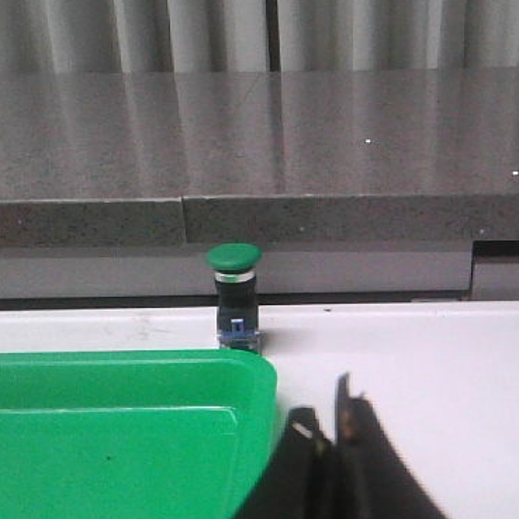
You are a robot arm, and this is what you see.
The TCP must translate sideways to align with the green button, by 6 centimetres left.
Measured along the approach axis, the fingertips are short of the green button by 35 centimetres.
